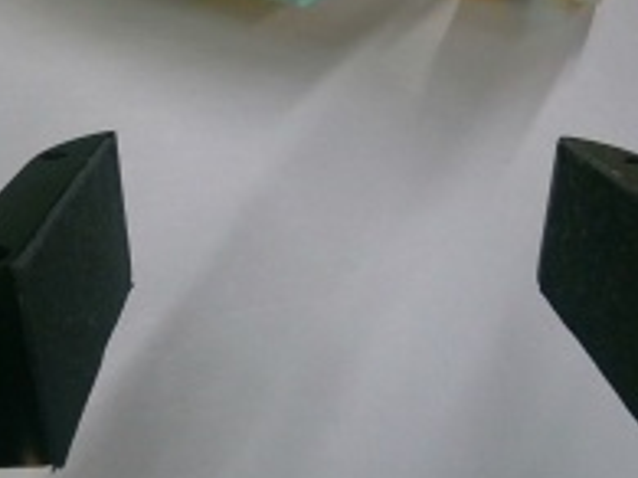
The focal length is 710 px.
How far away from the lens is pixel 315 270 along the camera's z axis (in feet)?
0.508

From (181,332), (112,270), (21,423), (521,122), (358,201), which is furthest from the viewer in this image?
(521,122)

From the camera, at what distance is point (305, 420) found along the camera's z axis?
0.142 metres

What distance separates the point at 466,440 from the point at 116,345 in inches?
2.87

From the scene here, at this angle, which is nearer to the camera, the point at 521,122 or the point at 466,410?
the point at 466,410

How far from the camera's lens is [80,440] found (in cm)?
13.1

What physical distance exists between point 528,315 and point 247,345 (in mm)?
64

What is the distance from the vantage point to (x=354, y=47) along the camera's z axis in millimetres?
182

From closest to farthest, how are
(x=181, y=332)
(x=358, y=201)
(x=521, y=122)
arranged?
1. (x=181, y=332)
2. (x=358, y=201)
3. (x=521, y=122)

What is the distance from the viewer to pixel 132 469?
0.131 meters

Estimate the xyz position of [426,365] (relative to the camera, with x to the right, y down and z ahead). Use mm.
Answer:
(22, 26, 152)

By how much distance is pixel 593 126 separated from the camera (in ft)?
0.620

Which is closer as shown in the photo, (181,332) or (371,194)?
(181,332)

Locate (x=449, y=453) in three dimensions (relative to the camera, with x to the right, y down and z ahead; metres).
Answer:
(0.026, 0.043, 0.146)

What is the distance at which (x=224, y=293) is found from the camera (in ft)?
0.487

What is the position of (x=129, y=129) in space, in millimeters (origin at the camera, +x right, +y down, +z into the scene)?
(-43, -25, 158)

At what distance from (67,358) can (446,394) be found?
0.093 metres

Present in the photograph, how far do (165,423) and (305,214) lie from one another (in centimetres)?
5.4

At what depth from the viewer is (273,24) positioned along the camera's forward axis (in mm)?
179

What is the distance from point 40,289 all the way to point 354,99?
0.118 m

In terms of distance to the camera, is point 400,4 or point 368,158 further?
point 400,4

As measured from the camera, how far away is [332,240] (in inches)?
6.25

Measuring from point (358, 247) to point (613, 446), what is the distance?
0.222ft
